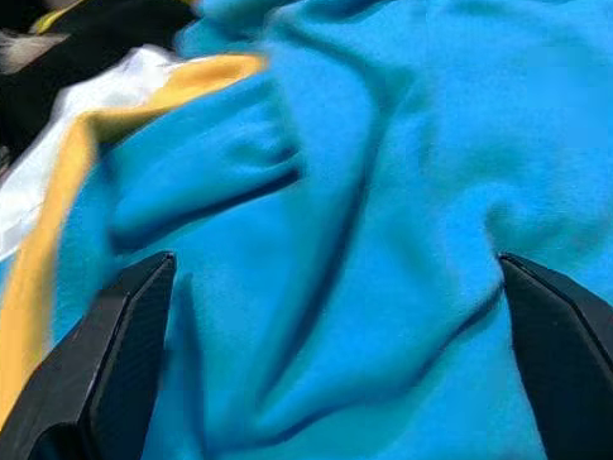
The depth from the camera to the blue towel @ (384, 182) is 0.115 m.
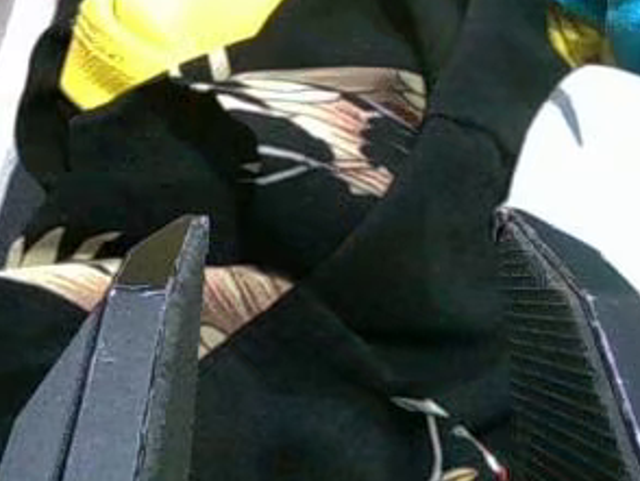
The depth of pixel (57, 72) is 0.220 m.
